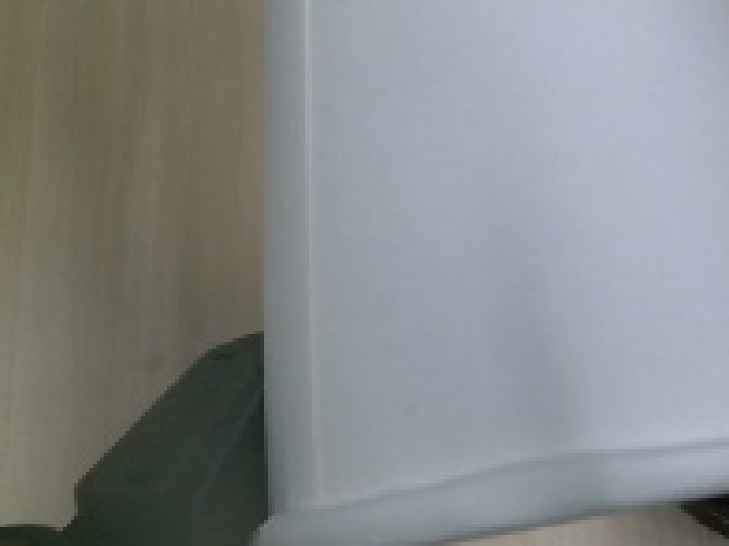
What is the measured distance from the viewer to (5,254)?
0.949 ft

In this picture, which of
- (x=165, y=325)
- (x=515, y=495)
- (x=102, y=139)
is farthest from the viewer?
(x=102, y=139)

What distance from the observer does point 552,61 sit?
7.2 cm

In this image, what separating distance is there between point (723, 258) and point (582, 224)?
13 millimetres

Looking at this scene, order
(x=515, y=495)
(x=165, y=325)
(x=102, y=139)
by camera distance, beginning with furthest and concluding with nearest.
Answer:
(x=102, y=139) → (x=165, y=325) → (x=515, y=495)

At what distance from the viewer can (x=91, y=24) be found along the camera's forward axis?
1.094 feet

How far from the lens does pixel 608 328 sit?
0.063 metres

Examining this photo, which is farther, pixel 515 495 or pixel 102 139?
pixel 102 139

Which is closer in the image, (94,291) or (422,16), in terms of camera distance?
(422,16)

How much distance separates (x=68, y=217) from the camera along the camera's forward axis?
0.295 meters

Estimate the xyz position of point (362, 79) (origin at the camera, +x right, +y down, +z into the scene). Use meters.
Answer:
(0.000, -0.018, 0.077)

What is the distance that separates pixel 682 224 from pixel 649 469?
0.071ft

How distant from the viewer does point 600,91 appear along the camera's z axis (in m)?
0.071

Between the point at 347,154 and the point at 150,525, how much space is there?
3.5 centimetres

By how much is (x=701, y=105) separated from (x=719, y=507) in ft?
0.622

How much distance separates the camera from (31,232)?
0.293 meters

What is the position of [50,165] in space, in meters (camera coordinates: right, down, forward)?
(-0.106, -0.037, 0.305)

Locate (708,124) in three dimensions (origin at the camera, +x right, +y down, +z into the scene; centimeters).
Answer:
(3.1, -1.4, 7.1)

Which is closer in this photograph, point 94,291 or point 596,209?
point 596,209

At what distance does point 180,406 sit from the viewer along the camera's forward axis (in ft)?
0.263

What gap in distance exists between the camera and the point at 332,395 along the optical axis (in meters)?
0.070

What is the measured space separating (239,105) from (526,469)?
10.66 inches
